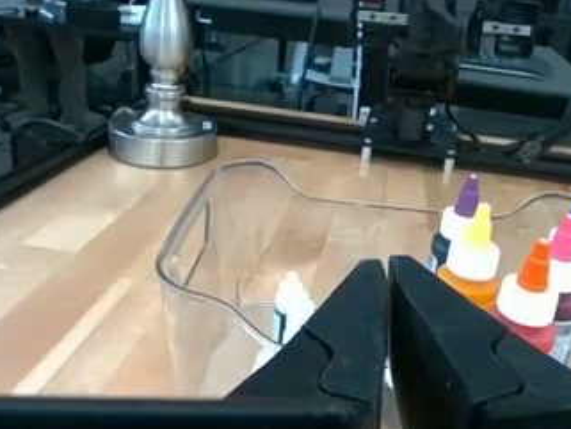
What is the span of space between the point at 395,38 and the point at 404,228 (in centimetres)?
19.6

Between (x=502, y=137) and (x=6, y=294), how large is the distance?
682mm

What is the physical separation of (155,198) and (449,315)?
526 millimetres

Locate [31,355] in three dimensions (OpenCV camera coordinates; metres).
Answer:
(-0.150, 0.083, 0.360)

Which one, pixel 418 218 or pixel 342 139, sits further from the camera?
pixel 342 139

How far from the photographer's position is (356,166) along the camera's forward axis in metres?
0.707

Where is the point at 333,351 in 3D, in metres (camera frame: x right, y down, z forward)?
(0.006, 0.016, 0.068)

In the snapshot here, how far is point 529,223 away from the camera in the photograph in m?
0.589

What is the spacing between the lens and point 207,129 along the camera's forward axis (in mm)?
707

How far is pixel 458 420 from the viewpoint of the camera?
0.063m

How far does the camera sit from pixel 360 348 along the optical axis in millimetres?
69

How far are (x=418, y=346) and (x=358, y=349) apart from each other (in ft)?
0.045

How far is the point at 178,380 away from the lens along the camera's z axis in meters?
0.346

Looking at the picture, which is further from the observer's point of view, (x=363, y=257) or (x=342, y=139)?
(x=342, y=139)

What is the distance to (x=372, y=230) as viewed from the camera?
550 mm

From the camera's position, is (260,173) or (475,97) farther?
(475,97)

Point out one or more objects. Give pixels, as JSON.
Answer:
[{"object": "bottles", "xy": [518, 271]}]

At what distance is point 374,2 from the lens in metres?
0.583
